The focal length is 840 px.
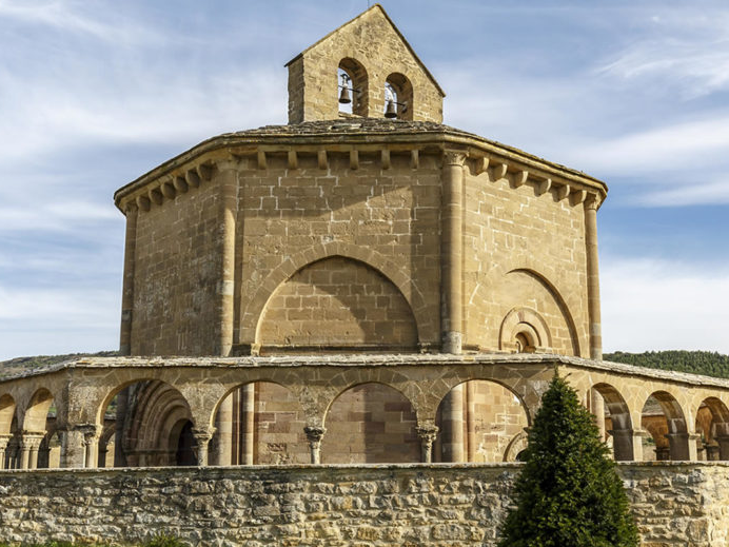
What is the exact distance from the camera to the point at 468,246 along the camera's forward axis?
48.6 feet

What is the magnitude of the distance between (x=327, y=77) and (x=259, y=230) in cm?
519

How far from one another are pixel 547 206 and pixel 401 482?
25.0 feet

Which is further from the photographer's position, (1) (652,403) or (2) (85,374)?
(1) (652,403)

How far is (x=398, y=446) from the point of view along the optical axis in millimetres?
13700

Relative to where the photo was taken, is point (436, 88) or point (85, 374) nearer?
point (85, 374)

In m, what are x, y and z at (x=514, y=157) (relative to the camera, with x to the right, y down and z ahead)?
(2.78, -2.14, 15.49)

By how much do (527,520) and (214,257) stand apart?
7897 mm

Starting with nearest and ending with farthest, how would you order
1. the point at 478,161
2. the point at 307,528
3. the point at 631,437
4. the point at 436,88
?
the point at 307,528
the point at 631,437
the point at 478,161
the point at 436,88

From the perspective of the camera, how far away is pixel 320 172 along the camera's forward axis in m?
15.0

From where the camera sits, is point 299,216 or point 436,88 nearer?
point 299,216

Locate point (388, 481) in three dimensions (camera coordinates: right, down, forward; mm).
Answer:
(307, 2683, 10834)

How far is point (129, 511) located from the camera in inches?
434

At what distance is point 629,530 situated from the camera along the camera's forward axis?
9.22 meters

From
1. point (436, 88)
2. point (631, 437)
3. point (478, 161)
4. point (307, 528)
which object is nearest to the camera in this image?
point (307, 528)

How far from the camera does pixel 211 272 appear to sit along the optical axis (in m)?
15.0

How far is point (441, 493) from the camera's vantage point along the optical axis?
1078 centimetres

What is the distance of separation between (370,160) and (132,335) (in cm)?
637

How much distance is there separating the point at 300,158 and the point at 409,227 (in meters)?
2.31

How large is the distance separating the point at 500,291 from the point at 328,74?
6596 mm

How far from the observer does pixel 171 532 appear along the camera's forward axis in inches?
427

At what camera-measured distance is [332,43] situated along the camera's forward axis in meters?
18.5

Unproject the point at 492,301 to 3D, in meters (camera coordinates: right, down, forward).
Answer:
(2.30, 0.51, 15.05)
